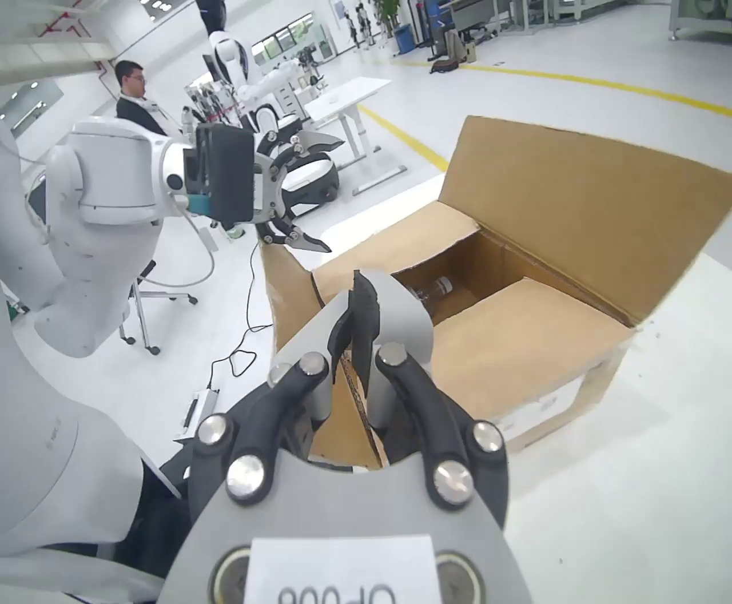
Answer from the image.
Query: Which is further into the scene, the point at 498,56 or the point at 159,72? Use a full sentence.
Result: Between the point at 498,56 and the point at 159,72, the more distant from the lens is the point at 159,72.
Query: How far from the point at 159,72 is the point at 625,383? No need to be exact. Use a full sentence.
Result: The distance of the point at 625,383 from the point at 159,72 is about 28 feet.
Query: Quick one: depth of the point at 625,383? No need to be exact. Use a full sentence.
Result: Looking through the camera, the point at 625,383 is about 1 foot away.
